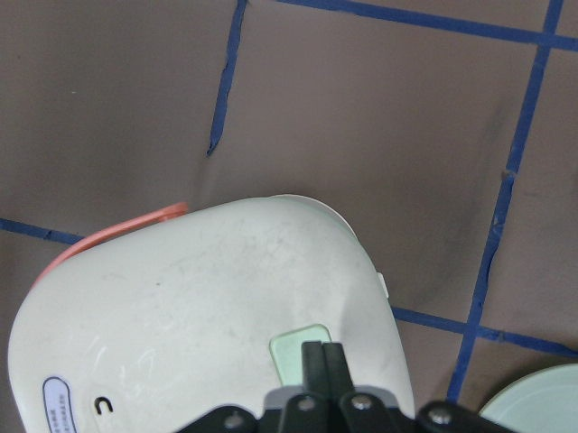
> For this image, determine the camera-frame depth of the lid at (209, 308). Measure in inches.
approx. 7.0 in
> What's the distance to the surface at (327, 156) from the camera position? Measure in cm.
approx. 35.2 cm
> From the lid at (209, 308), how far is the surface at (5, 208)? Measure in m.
approx. 0.314 m
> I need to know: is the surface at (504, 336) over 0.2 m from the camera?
yes
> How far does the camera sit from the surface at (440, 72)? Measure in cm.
approx. 33.7 cm
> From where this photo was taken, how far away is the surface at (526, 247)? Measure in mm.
approx. 342 mm
